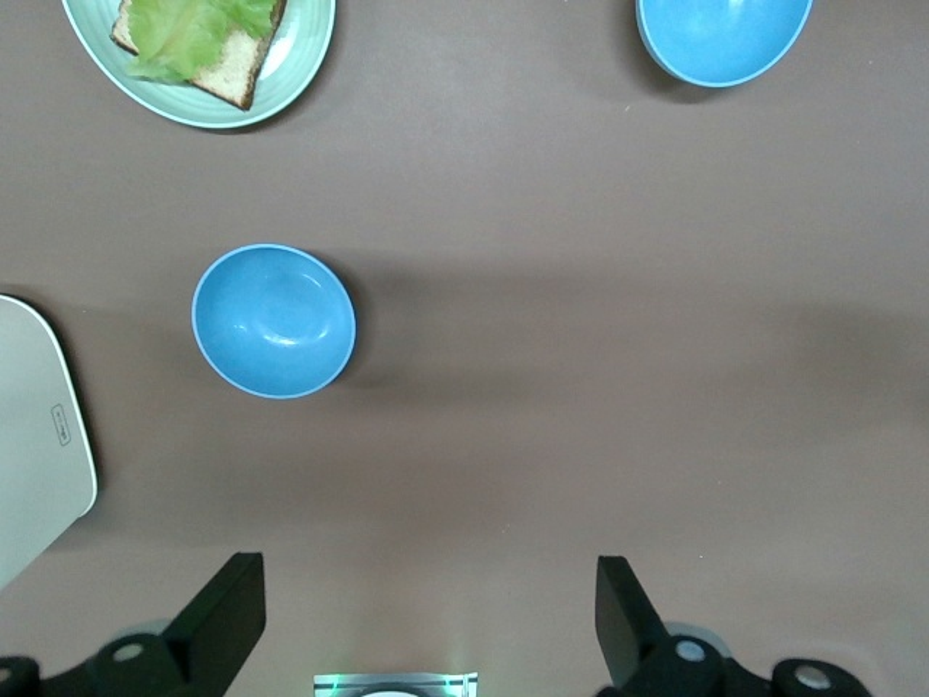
Picture-wise, does getting the green plate @ (305, 32) to the blue bowl @ (272, 315) require moving it down or up?
=> down
right or left: the green plate @ (305, 32) position relative to gripper in the photo?
=> left
Looking at this image, is the blue bowl @ (272, 315) to the left of the gripper?
=> Yep
Does moving the gripper forward 200 mm result in the fingertips passing the blue bowl @ (272, 315)?
=> Nope
